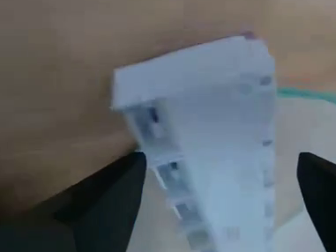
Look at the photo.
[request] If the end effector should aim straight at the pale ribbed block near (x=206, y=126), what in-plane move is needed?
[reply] Left 0.6 cm, up 1.5 cm.
